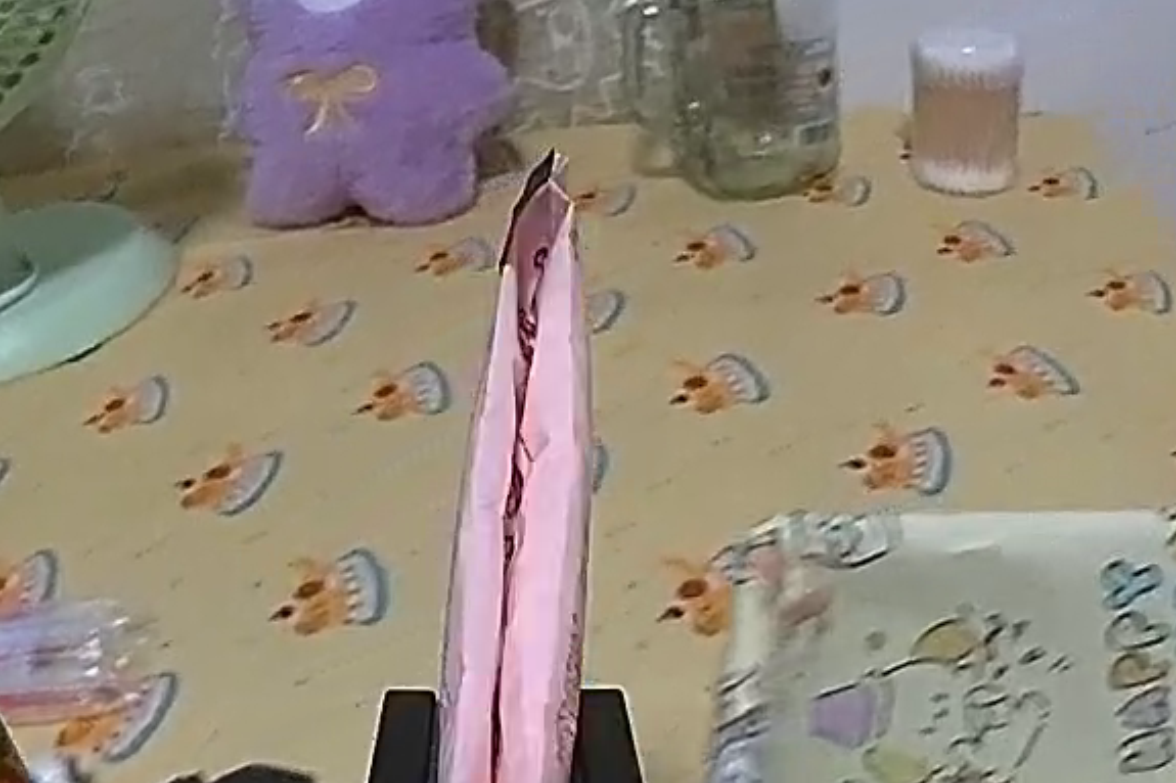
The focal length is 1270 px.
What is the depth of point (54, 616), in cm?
36.0
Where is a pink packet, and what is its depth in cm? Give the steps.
Position in the image: (508, 700)
Edges: (449, 630), (582, 638)
Size in the image = √((582 - 449)² + (638 - 630)²) = 133 px
Real size ≈ 1.1 cm
Distance from the camera = focal length × real size / size in the image = 1270 × 1.1 / 133 = 10.5 cm
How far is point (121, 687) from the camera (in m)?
0.36
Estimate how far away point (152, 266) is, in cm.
59.8
